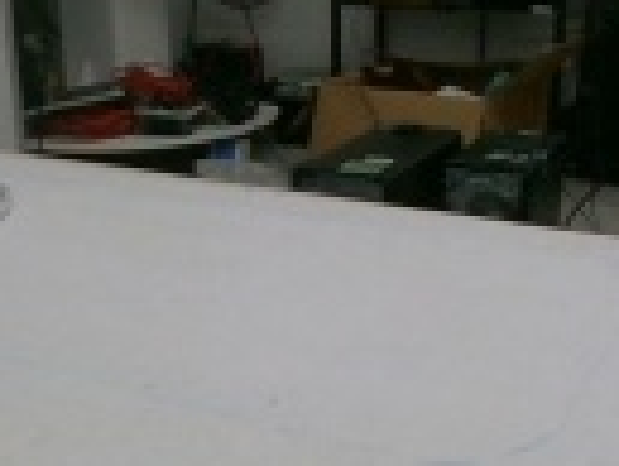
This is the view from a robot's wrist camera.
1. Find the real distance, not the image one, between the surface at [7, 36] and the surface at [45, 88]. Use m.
It comes to 0.65 metres.
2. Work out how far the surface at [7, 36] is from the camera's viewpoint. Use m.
The surface at [7, 36] sits about 2.40 metres away.
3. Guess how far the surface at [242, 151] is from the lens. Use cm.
About 307 centimetres from the camera.
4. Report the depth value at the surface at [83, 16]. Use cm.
It's about 311 centimetres away.
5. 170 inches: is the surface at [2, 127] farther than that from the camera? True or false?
false
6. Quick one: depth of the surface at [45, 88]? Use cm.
305 centimetres, roughly.
